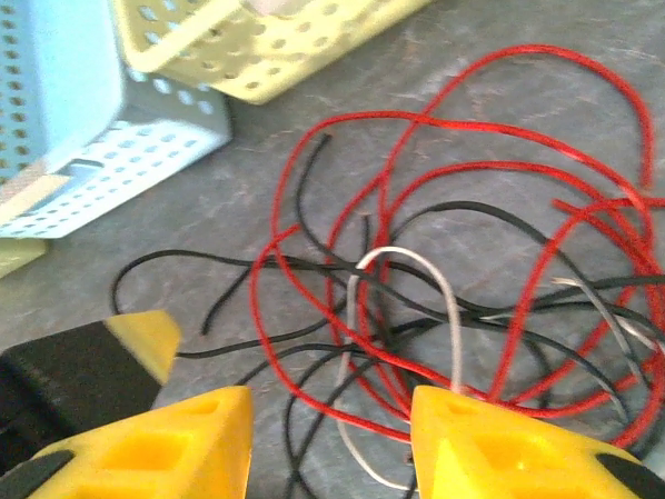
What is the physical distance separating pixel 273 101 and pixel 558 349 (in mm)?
194

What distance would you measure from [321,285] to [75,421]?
123 mm

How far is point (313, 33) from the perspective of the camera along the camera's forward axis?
200 millimetres

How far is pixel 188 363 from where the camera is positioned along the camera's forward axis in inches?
10.84

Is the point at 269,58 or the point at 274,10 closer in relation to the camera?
the point at 274,10

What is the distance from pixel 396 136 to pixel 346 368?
0.390ft

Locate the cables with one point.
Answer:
(449, 258)

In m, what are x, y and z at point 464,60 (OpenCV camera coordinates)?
(0.061, -0.088, 0.200)

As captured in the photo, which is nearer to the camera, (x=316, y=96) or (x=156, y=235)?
(x=316, y=96)

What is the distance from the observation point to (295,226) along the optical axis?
0.236 m

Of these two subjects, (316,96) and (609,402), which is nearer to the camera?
(609,402)

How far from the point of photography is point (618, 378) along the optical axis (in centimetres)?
16.6

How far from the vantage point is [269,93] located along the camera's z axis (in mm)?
241

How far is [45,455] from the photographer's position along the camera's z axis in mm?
64

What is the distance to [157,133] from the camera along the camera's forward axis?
0.743 feet

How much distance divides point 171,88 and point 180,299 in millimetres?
132

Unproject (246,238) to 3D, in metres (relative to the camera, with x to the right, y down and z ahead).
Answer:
(-0.051, -0.007, 0.257)

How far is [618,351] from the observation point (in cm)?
16.6
